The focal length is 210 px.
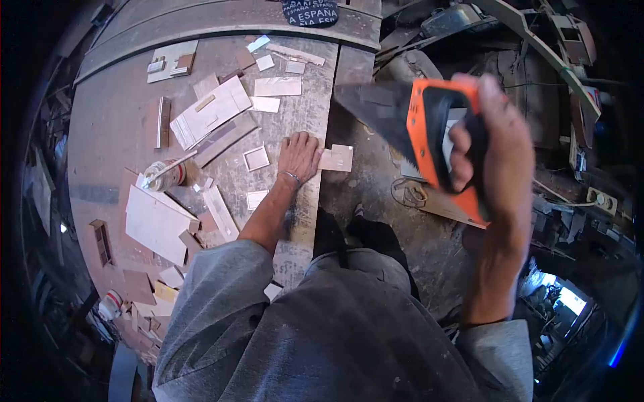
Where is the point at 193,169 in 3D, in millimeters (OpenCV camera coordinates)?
(-399, -109, 480)

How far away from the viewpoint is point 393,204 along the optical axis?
150.8 cm

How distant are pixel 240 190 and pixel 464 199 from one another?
0.532 meters

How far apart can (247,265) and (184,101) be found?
51.1 cm

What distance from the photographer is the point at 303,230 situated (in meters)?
0.604

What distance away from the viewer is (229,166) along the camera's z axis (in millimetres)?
505

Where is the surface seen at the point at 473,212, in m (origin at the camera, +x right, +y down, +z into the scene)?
(0.123, 0.004, 0.152)

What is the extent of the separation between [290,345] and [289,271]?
1.575 feet

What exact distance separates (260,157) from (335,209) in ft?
3.104

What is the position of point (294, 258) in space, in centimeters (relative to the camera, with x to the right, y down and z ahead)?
(-12.1, 15.7, 62.5)

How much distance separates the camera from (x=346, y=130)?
1.349 metres

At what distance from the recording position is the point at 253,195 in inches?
20.82

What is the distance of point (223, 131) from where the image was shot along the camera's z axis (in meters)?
0.461

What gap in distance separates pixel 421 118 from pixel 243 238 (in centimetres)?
31.7

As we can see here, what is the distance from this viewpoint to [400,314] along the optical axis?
0.260 meters

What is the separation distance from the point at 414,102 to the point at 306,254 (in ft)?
1.757

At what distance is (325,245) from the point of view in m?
1.504

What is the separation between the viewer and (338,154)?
1.842ft
